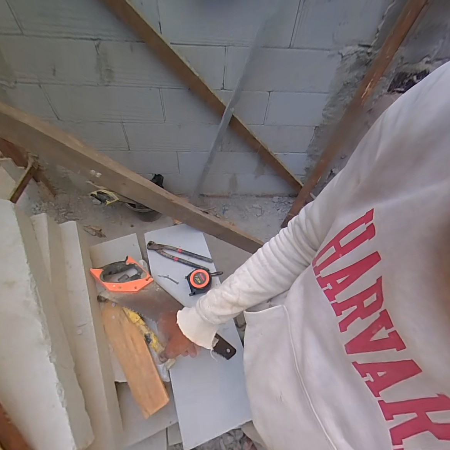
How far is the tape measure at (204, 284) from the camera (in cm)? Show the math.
Endpoints: (187, 274), (221, 274)
Real size ≈ 10.4 cm
Apparent size = 221 - 187 = 34 px
Focal length ≈ 240 px
Depth = focal length * real size / apparent size = 240 * 10.4 / 34 = 73.4 cm
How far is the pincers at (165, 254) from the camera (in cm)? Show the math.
Endpoints: (146, 248), (207, 268)
Real size ≈ 21.1 cm
Apparent size = sqrt((207 - 146)^2 + (268 - 248)^2) = 64 px
Depth = focal length * real size / apparent size = 240 * 21.1 / 64 = 79.1 cm
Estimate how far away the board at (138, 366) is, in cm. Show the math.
Endpoints: (107, 301), (157, 412)
Real size ≈ 30.3 cm
Apparent size = sqrt((157 - 107)^2 + (412 - 301)^2) = 122 px
Depth = focal length * real size / apparent size = 240 * 30.3 / 122 = 59.6 cm
